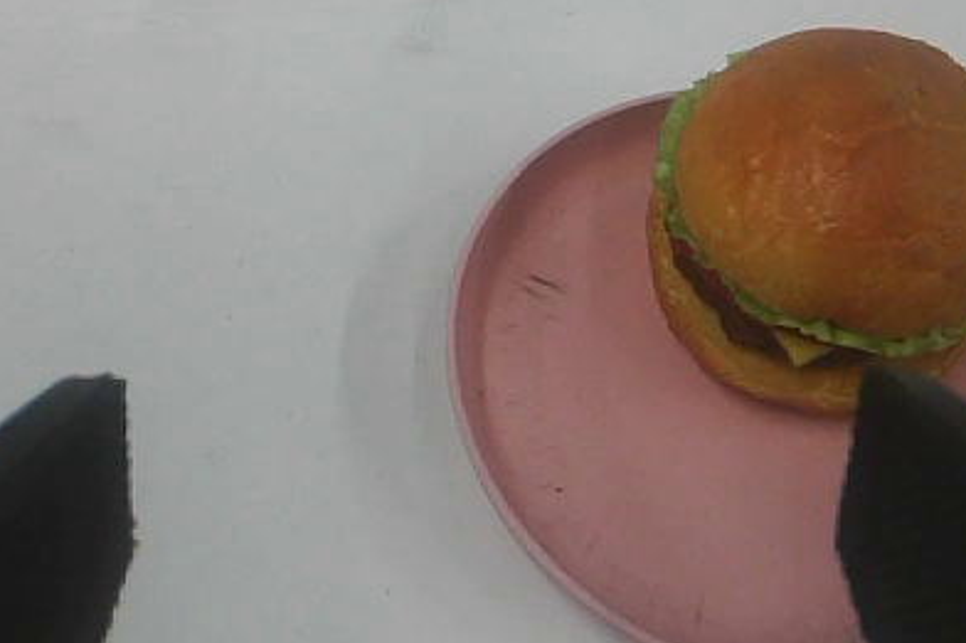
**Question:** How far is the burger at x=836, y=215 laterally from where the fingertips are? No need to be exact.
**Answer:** 9 cm to the right.

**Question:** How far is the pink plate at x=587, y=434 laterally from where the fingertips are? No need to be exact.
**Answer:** 3 cm to the right.

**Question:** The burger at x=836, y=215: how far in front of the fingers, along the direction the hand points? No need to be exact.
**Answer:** 18 cm.

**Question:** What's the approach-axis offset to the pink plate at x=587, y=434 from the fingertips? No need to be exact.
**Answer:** 22 cm.

